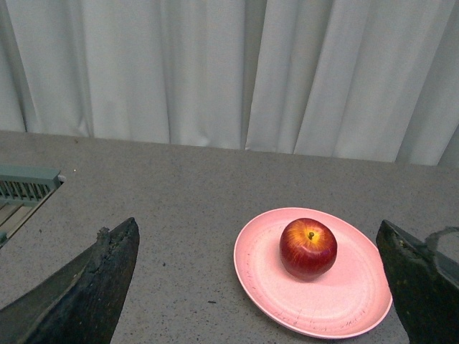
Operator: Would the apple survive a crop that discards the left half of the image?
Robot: yes
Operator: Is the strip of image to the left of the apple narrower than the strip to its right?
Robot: no
